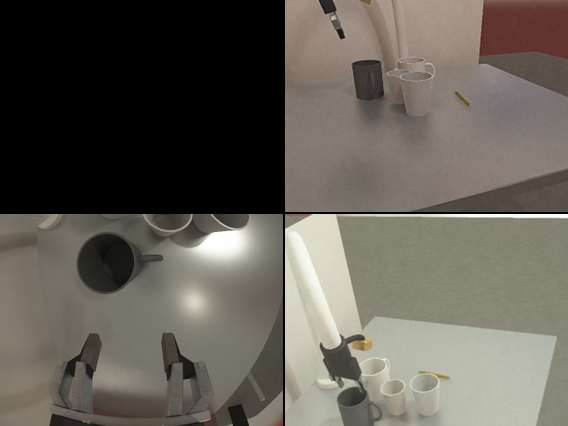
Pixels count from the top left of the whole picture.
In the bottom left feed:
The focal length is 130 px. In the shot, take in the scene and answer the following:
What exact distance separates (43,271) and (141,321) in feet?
0.983

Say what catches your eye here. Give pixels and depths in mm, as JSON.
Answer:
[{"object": "mug", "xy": [110, 262], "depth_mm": 245}, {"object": "cup", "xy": [167, 223], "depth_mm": 199}]

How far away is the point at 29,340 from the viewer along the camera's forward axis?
326mm

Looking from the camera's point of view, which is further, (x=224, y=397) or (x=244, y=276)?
(x=224, y=397)

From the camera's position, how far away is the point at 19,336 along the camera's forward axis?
28.3 centimetres

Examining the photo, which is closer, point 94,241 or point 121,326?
point 94,241

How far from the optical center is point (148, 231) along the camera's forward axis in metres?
0.213

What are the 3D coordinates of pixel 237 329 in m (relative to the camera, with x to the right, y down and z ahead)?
(0.260, 0.025, 0.282)

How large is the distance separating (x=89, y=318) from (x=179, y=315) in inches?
8.74

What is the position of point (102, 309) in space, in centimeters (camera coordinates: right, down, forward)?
(-9.3, -2.5, 29.7)

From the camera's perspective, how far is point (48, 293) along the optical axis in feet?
0.958

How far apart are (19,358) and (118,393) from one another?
1.283 feet

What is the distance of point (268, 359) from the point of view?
137.0 centimetres

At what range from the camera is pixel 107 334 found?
32.6 cm

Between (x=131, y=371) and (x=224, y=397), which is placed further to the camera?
(x=224, y=397)

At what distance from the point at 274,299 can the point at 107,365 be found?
553 mm

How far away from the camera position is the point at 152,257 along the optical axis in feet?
0.521

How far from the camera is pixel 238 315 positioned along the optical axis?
266mm
